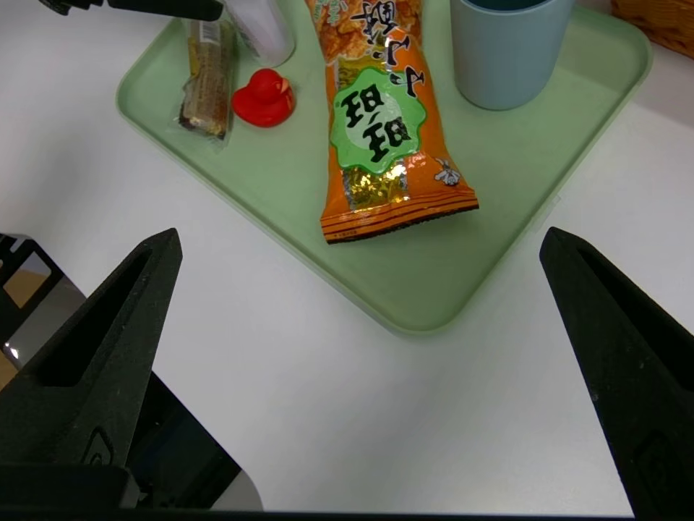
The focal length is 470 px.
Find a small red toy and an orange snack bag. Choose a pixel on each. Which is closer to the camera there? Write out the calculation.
Small red toy: pixel (262, 100), depth ~ 37.3 cm
Orange snack bag: pixel (397, 185), depth ~ 31.8 cm
Depths: 31.8 < 37.3
Answer: orange snack bag
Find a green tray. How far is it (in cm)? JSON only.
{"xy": [410, 272], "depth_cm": 33.1}
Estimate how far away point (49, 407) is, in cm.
7.1
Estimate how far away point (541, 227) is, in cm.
31.7
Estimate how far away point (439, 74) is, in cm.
36.7
